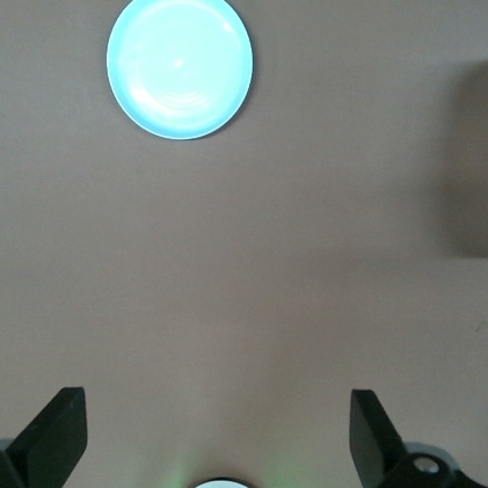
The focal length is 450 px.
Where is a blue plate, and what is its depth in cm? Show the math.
Pixel: (179, 57)
Edges: (107, 61), (252, 61)
Size in pixels = 252 - 107 = 145 px
True size ≈ 18.5 cm
Depth = focal length · true size / size in pixels = 450 · 18.5 / 145 = 57.4 cm
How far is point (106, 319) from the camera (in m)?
0.670
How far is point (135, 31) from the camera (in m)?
0.565
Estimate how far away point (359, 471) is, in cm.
13.4
